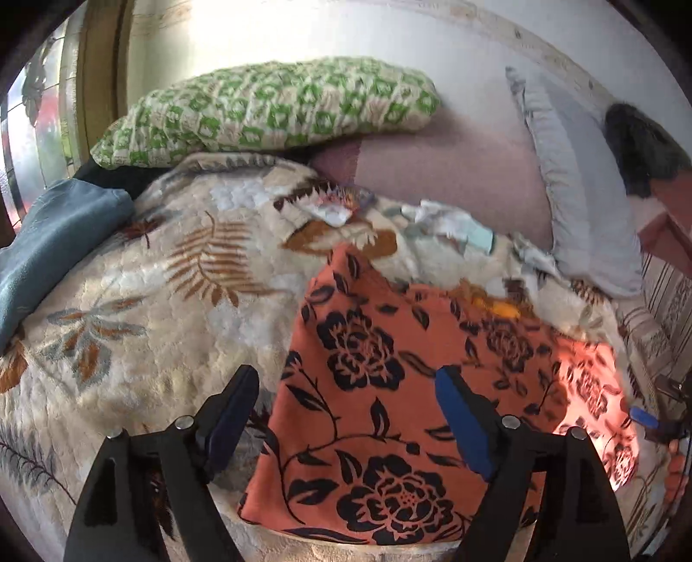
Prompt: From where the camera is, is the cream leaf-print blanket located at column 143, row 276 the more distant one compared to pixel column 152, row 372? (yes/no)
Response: yes

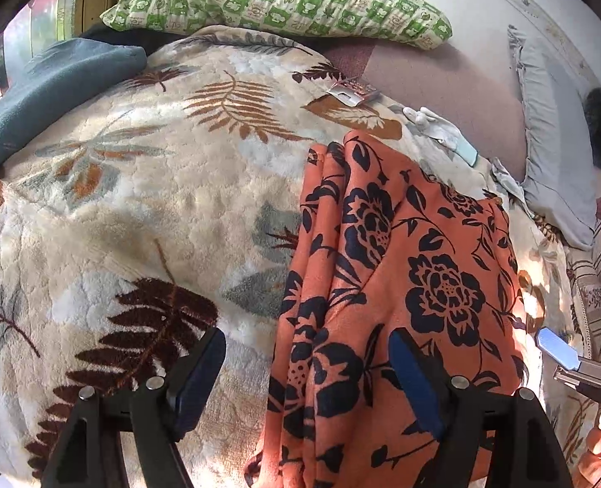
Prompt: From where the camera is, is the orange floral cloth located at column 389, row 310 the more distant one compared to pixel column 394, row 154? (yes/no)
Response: no

